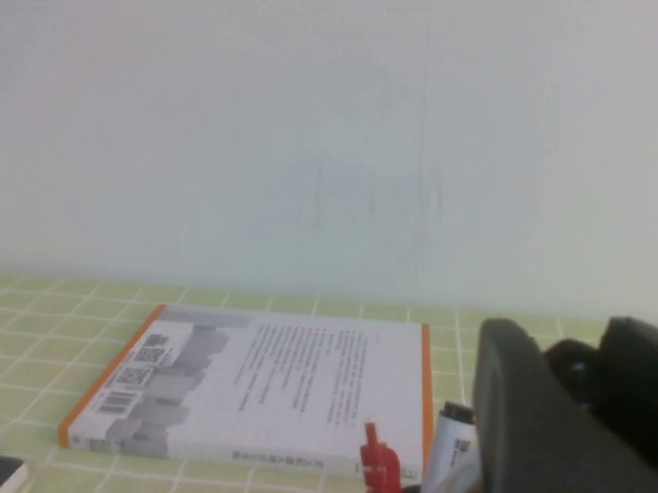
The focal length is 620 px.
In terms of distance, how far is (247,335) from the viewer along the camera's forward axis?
1.833 feet

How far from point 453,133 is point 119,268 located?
39.2cm

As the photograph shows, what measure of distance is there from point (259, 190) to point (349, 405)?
0.858 feet

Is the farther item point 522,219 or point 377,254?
point 377,254

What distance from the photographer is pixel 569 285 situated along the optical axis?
617 mm

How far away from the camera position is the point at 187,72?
1.984 ft

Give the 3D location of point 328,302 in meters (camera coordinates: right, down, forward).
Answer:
(0.008, 0.052, 0.656)

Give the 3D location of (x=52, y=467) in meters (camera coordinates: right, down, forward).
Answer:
(-0.182, 0.146, 0.425)

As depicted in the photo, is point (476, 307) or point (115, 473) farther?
point (476, 307)

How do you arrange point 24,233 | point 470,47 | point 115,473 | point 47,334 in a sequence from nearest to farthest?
point 115,473, point 470,47, point 47,334, point 24,233

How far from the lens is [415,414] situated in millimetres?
458

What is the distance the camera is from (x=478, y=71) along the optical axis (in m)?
0.560

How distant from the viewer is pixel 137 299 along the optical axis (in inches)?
26.13

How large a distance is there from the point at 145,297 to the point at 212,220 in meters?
0.110

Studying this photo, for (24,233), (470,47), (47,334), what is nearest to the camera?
(470,47)

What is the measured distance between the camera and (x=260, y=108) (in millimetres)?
606

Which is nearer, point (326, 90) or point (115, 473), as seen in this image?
point (115, 473)

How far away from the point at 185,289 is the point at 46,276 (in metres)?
0.168

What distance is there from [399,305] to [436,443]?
1.273ft

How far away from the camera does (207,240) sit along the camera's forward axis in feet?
2.195

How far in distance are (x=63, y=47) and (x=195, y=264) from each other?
0.253m

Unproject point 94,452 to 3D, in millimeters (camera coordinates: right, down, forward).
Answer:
(-159, 140, 440)

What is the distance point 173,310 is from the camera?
603 millimetres
